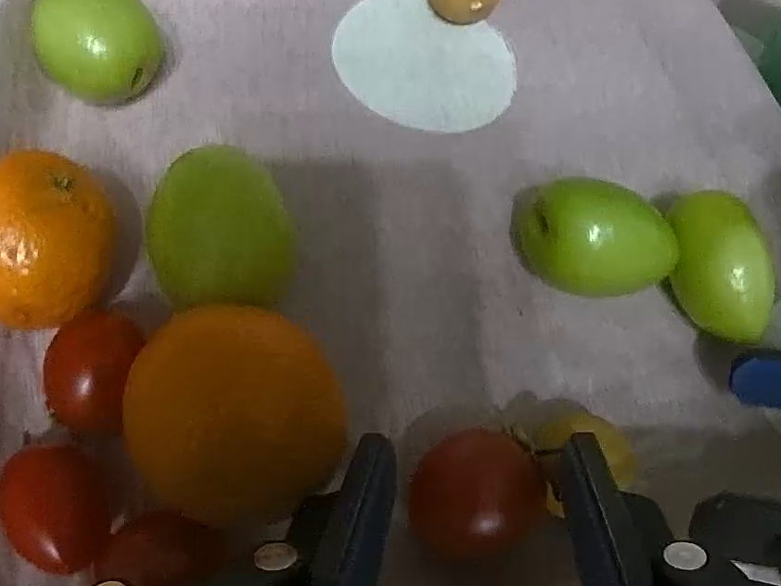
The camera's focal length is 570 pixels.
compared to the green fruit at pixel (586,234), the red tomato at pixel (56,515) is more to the left in this shot.
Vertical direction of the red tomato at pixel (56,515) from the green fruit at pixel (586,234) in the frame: down
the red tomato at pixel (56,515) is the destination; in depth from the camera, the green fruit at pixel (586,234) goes closer
